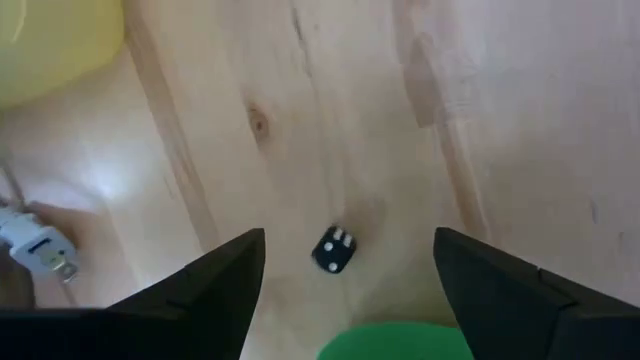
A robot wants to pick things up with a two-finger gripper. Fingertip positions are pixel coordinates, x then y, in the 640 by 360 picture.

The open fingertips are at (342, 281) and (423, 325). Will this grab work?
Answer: No

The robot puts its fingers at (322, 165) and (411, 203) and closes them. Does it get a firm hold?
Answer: No

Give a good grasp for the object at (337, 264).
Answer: [[295, 228], [377, 268]]

